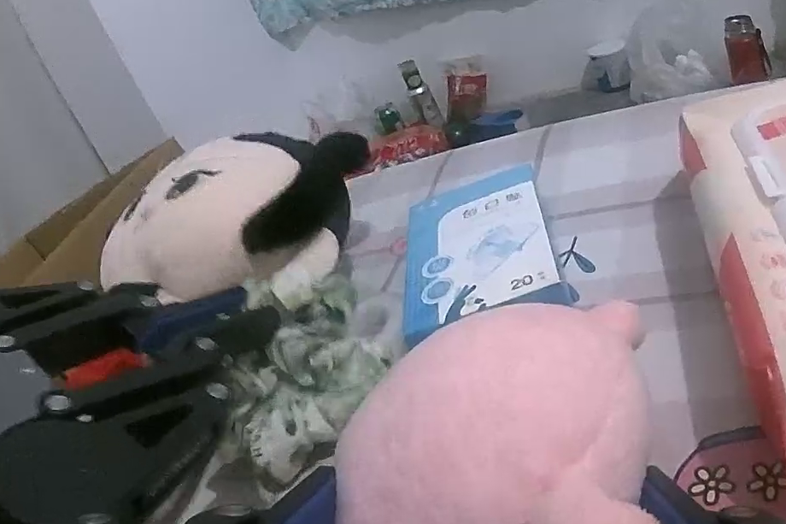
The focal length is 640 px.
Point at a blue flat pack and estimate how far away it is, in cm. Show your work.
Location: (485, 252)
Endpoints: (405, 276), (546, 226)
Size in pixels = sqrt((546 - 405)^2 + (276 - 226)^2) = 150 px
True size ≈ 7.1 cm
Depth = focal length * true size / size in pixels = 640 * 7.1 / 150 = 30.3 cm
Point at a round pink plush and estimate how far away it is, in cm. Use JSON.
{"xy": [494, 457], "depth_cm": 10.6}
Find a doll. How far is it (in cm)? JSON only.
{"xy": [220, 201], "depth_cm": 28.7}
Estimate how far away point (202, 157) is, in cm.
31.4
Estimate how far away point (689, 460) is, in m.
0.196
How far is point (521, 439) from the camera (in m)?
0.107
